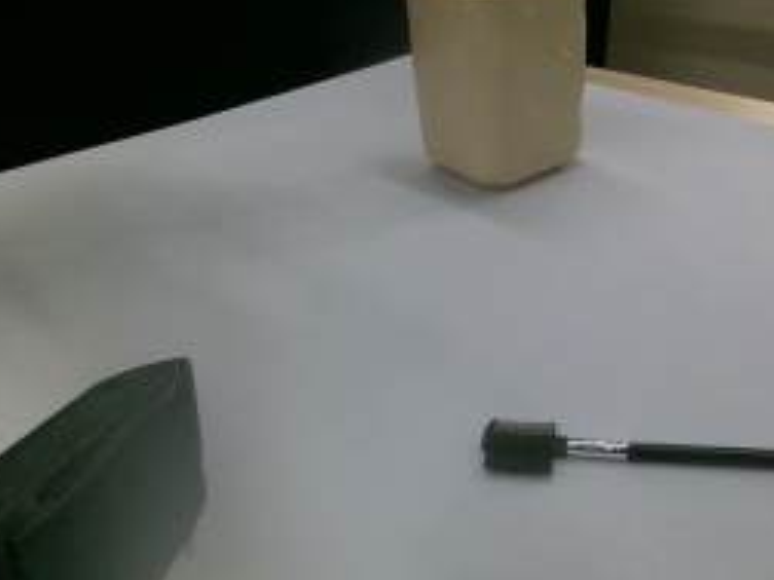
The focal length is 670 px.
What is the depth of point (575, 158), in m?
0.43
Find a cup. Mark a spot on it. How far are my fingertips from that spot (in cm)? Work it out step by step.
Where the fingertips would meet: at (507, 389), depth ≈ 11.2 cm
Cup: at (498, 26), depth ≈ 34.4 cm
Ahead = object depth − fingertip depth = 34.4 − 11.2 = 23.2 cm
Right of the fingertips ≈ 1.4 cm
Down from the fingertips ≈ -17.0 cm
Straight-line distance = √(ahead² + right² + down²) = √(23.2² + 1.4² + (-17.0)²) = 28.8 cm
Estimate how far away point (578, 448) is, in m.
0.23
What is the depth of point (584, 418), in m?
0.24
